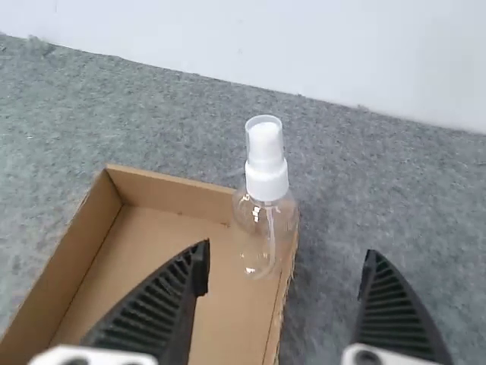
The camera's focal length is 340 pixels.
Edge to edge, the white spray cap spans 2.0 centimetres.
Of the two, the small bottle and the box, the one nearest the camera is the small bottle.
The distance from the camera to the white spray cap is 17.3 centimetres.
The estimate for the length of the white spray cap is 4.7 centimetres.
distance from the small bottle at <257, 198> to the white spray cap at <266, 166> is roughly 2.3 centimetres
